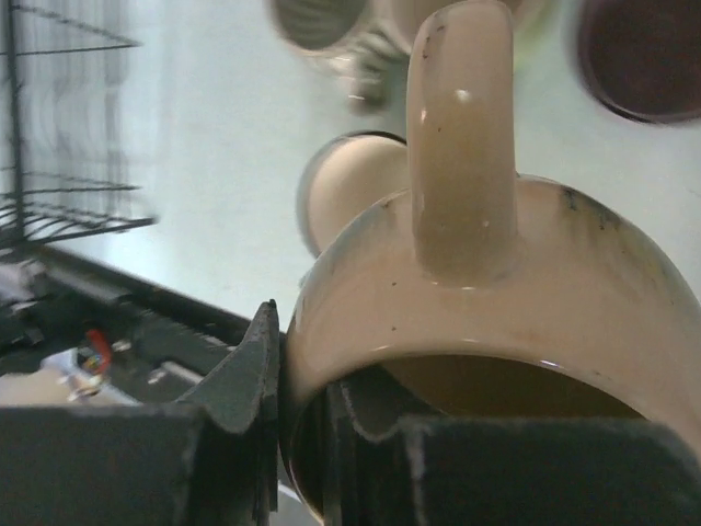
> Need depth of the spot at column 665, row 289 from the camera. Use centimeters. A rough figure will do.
approximately 9 centimeters
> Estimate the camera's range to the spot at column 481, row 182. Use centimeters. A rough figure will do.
approximately 8 centimeters
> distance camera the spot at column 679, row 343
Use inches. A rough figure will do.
approximately 3 inches
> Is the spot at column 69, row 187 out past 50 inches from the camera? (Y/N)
N
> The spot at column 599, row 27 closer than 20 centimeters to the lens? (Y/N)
N
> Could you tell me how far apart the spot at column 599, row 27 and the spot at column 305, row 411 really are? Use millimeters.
approximately 283 millimeters
